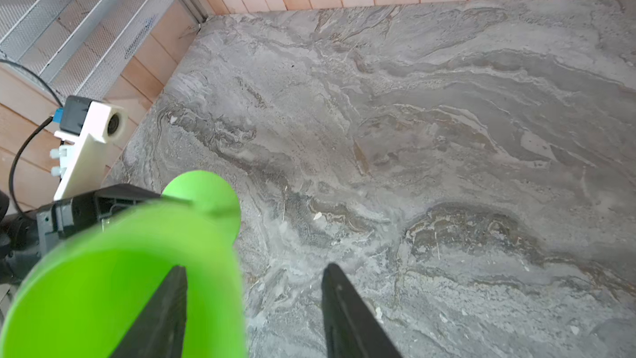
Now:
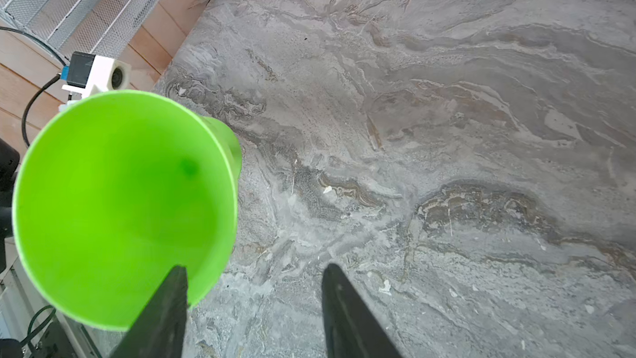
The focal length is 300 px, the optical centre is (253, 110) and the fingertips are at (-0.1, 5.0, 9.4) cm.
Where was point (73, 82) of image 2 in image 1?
[66, 128]
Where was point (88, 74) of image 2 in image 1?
[83, 122]
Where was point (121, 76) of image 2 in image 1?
[118, 122]
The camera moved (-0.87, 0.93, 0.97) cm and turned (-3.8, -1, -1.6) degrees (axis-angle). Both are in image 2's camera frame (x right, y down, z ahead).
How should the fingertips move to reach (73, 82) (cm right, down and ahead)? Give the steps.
Same point in image 1: (66, 128)
Lens distortion: small, but non-square pixels can throw off triangulation
Estimated depth ≈ 27.1 cm
Right of the camera = (x − centre x) × depth ÷ focal length = (73 − 253) × 27.1 ÷ 300 = -16.3 cm
Down from the camera = (y − centre y) × depth ÷ focal length = (82 − 110) × 27.1 ÷ 300 = -2.5 cm
From the fingertips = (right, down, depth) − fingertips = (-16.3, -2.5, 27.1) − (-0.1, 5.0, 9.4) = (-16.2, -7.5, 17.7) cm
Would closing now pinch that exact spot? no
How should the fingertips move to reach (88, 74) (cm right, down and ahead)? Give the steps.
Same point in image 1: (83, 122)
Lens distortion: small, but non-square pixels can throw off triangulation
Estimated depth ≈ 27.2 cm
Right of the camera ≈ -14.9 cm
Down from the camera ≈ -3.0 cm
From the fingertips = (right, down, depth) − fingertips = (-14.9, -3.0, 27.2) − (-0.1, 5.0, 9.4) = (-14.8, -8.0, 17.8) cm
Would closing now pinch that exact spot? no
